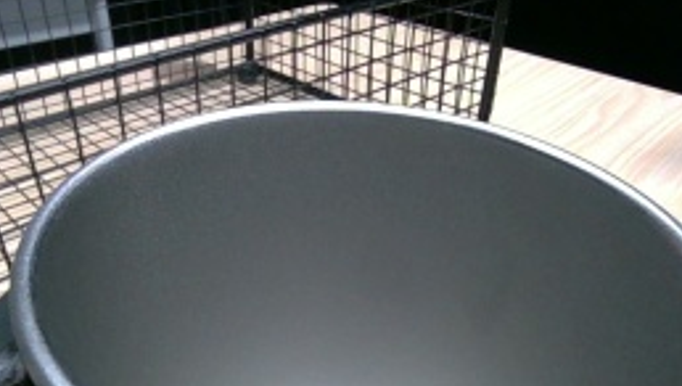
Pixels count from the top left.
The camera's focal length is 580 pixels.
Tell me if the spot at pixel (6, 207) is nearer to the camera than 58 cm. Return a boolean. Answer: True
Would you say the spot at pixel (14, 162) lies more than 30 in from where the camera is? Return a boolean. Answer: False
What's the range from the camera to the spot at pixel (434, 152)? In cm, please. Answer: It's about 9.5 cm away.
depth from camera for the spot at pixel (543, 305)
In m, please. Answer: I'd say 0.089 m.
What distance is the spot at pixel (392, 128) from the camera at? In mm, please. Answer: Around 94 mm.
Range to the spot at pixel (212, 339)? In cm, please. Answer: 10.1 cm, roughly.
